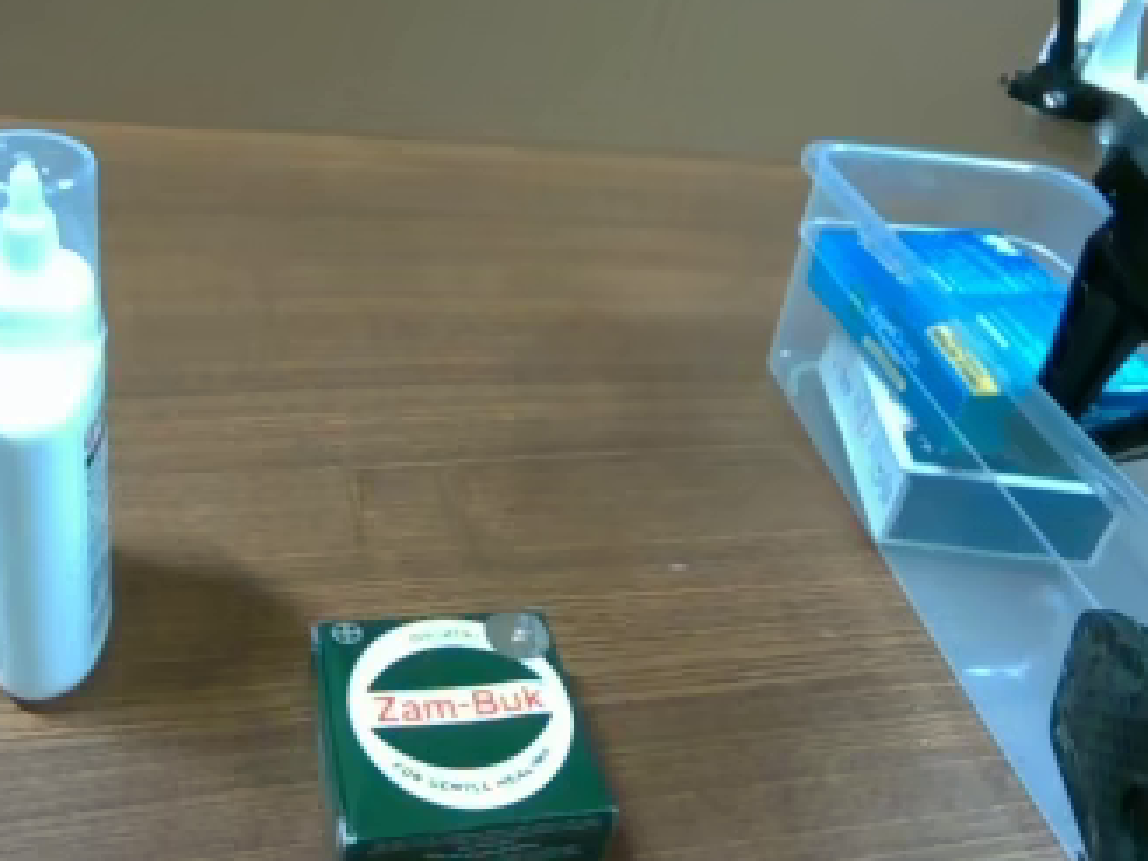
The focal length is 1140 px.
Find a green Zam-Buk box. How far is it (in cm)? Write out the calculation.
Location: (470, 803)
Edge pixels: (322, 762), (587, 735)
Size in pixels = sqrt((587 - 322)^2 + (762 - 735)^2) = 266 px
Physical size: about 6.4 cm
Depth = focal length * physical size / size in pixels = 1140 * 6.4 / 266 = 27.4 cm
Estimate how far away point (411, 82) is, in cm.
61.3
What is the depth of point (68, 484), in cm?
25.3
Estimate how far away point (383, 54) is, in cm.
60.1
